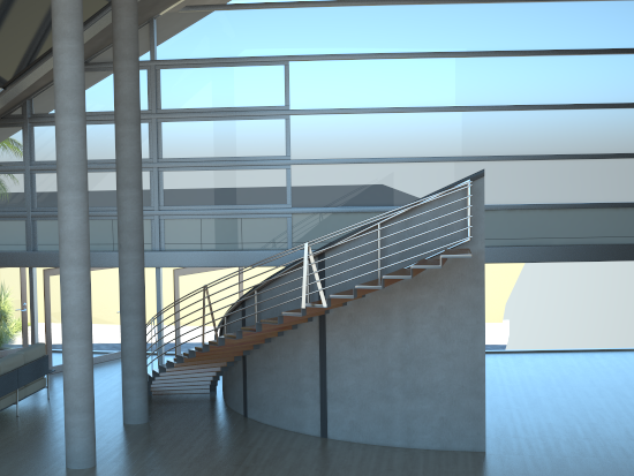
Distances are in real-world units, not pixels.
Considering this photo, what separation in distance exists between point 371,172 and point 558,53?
3.93 metres

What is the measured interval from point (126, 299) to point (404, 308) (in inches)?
164

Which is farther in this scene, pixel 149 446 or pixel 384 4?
pixel 384 4

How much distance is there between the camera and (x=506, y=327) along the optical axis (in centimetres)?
2384

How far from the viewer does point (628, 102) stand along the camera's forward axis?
61.3 ft

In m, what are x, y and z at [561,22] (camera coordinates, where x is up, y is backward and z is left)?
(3.85, -18.54, -4.37)

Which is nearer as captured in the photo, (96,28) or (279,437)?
(279,437)

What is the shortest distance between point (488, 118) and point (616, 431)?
21.3ft

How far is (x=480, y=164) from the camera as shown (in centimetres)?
1861

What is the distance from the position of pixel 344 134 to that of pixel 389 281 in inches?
256

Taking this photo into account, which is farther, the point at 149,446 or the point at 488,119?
the point at 488,119

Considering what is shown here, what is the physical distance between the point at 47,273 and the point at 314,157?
5.37m

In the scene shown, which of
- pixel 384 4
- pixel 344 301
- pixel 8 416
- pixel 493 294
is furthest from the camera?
pixel 493 294

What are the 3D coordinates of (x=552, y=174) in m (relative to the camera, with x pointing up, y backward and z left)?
(1.14, -18.69, -4.24)

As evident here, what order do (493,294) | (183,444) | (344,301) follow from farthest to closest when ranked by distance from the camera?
(493,294) > (183,444) > (344,301)

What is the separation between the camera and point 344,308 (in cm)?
1374

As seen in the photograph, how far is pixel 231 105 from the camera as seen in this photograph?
18.5 meters

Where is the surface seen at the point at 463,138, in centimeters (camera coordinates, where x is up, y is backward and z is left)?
(178, -1856, -264)

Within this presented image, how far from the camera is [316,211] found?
18510mm

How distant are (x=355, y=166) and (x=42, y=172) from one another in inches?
233

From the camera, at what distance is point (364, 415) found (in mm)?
13696

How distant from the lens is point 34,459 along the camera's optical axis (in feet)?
42.8

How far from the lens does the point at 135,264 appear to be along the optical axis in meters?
14.8
